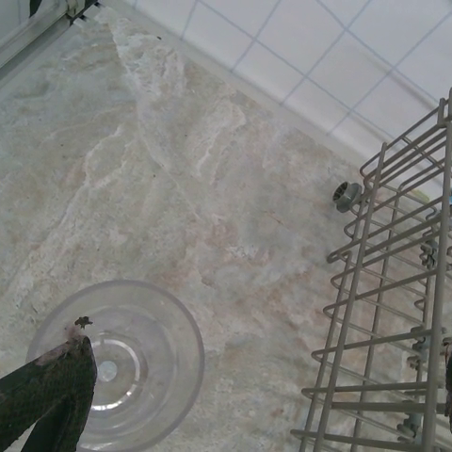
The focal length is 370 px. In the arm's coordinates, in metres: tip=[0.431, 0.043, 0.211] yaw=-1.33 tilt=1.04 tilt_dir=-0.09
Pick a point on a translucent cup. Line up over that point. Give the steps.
Translucent cup: pixel (121, 363)
Going straight down, the gripper lands at: (130, 395)
Offset right in the picture ≈ -0.009 m
Offset up in the picture ≈ 0.021 m
Picture right, in the arm's axes = (cos(yaw), sin(yaw)) = (cos(-1.33), sin(-1.33)) = (0.238, -0.971)
Picture up, in the arm's axes = (-sin(yaw), cos(yaw)) = (0.971, 0.238)
Move = offset right · picture right + offset up · picture up = -0.009 · (0.238, -0.971) + 0.021 · (0.971, 0.238) = (0.018, 0.014) m
Target = tip + move = (0.431, 0.043) + (0.018, 0.014) = (0.449, 0.057) m
Distance to move = √(0.018² + 0.014²) = 0.023 m
Lined up to begin with (within 0.02 m)? 0.023 ≥ 0.02, so no
